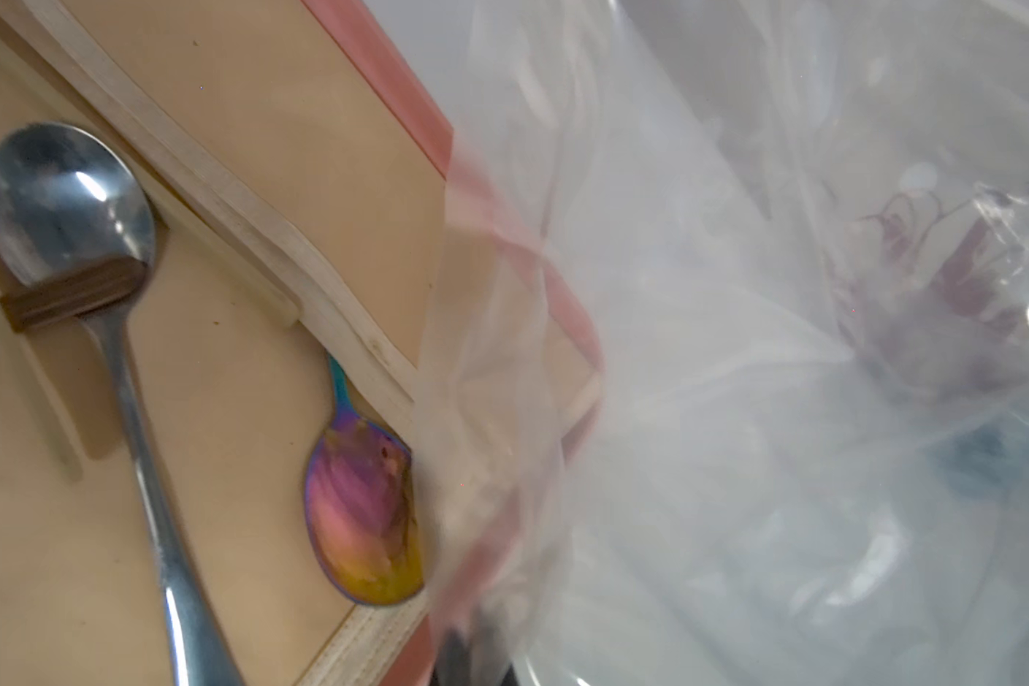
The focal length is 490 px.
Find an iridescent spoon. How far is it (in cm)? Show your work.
Location: (368, 519)
Endpoints: (304, 487), (411, 475)
Size in the image = sqrt((411 - 304)^2 + (487 - 475)^2) = 108 px
Physical size ≈ 3.3 cm
Depth = focal length * physical size / size in the image = 490 * 3.3 / 108 = 15.0 cm
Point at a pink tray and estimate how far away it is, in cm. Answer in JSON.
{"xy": [399, 85], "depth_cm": 18.6}
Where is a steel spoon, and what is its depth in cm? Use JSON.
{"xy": [132, 435], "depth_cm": 13.3}
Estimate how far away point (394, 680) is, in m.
0.155
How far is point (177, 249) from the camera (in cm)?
14.6
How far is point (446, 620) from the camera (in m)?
0.154
